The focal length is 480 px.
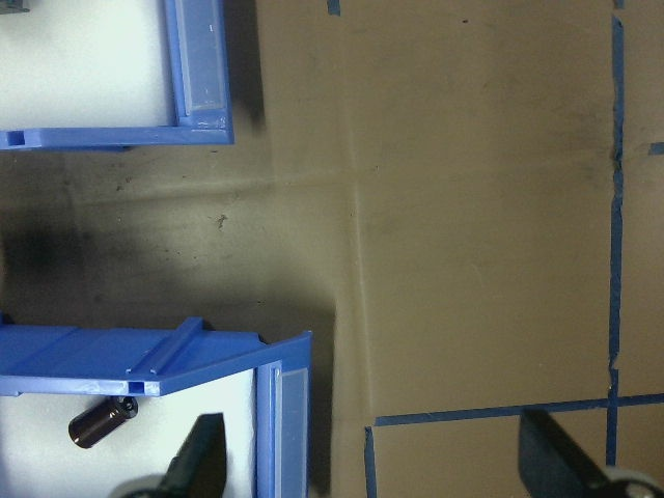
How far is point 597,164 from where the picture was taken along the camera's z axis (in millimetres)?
420

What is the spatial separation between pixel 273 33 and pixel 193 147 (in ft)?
0.389

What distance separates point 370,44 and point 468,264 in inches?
8.26

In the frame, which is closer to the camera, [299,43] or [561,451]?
[561,451]

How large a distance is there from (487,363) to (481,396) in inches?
1.33

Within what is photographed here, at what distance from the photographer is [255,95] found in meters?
0.412

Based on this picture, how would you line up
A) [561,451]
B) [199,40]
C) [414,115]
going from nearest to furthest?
[561,451] < [199,40] < [414,115]

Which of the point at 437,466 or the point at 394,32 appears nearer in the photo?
the point at 394,32

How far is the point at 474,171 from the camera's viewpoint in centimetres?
42.2

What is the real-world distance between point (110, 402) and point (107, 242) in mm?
141

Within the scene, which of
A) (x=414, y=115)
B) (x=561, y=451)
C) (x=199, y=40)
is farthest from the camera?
(x=414, y=115)

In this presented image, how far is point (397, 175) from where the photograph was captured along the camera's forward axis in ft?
1.387

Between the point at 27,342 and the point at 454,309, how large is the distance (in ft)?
1.218

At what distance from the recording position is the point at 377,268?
0.437 meters

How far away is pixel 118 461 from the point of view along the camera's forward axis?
1.467ft

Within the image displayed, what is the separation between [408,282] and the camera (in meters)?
0.439

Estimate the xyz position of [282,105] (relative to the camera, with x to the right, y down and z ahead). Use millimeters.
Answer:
(-46, -123, 413)

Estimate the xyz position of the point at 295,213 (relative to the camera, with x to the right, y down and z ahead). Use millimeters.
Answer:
(-37, -31, 429)

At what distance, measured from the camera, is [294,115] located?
0.415 m

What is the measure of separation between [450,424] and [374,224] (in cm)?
20.9

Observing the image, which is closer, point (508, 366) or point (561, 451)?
point (561, 451)

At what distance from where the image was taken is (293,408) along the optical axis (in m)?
0.388

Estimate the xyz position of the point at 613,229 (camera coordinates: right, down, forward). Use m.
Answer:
(0.249, -0.017, 0.429)
